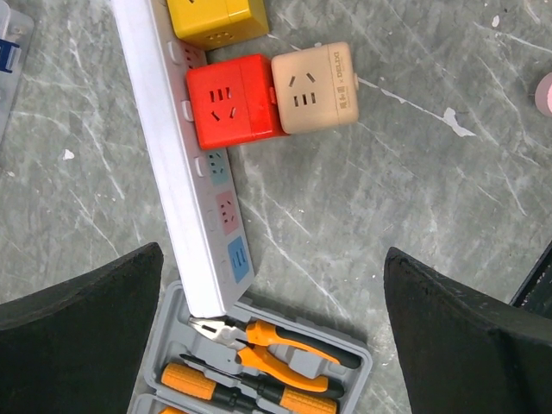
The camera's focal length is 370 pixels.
In a per-half count of items, which half's total, right or left, does the white power strip not add to?
Answer: Right.
Splitting the image with a vertical line between the beige cube at <316, 86> and the white power strip, is the beige cube at <316, 86> in the left or right part?
Answer: Right.
If the robot must leave behind whichever item appears nearer the bottom of the photo, which of the beige cube at <316, 86> or the yellow cube plug at <209, 17> does it take?
Answer: The yellow cube plug.
